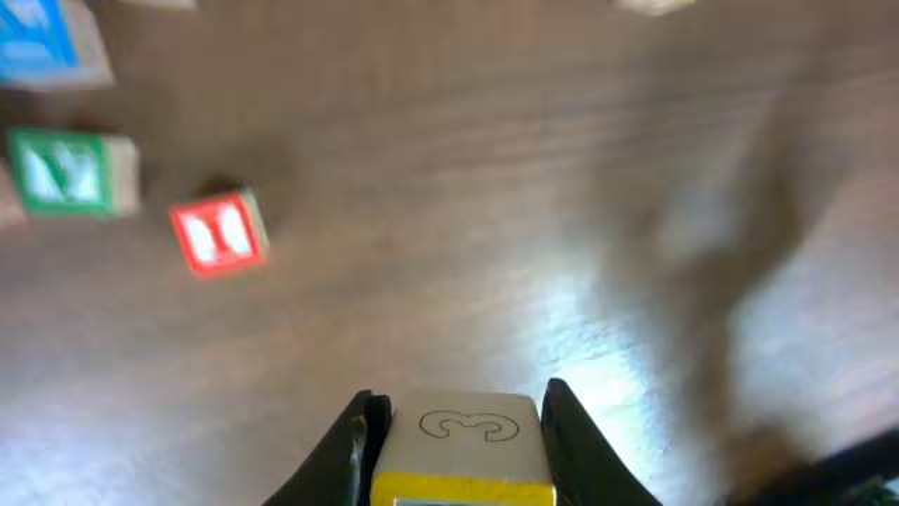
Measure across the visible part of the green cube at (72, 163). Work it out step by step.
True size: about 3.3 cm
Endpoints: (71, 215), (73, 132)
Size in pixels = sqrt((73 - 71)^2 + (215 - 132)^2) = 83 px
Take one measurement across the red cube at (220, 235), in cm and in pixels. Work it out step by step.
True size: about 3.4 cm
Endpoints: (210, 197), (231, 272)
Size in pixels = sqrt((231 - 210)^2 + (272 - 197)^2) = 78 px
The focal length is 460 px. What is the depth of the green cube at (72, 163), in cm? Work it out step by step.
Depth = focal length * true size / size in pixels = 460 * 3.3 / 83 = 18.3 cm
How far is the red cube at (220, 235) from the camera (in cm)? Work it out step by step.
Depth = focal length * true size / size in pixels = 460 * 3.4 / 78 = 20.1 cm
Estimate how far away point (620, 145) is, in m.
0.273
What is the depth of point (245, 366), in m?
0.244
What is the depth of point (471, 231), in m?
0.260
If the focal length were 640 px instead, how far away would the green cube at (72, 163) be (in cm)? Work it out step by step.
Depth = focal length * true size / size in pixels = 640 * 3.3 / 83 = 25.4 cm
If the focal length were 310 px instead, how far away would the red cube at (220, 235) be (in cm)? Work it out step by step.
Depth = focal length * true size / size in pixels = 310 * 3.4 / 78 = 13.5 cm
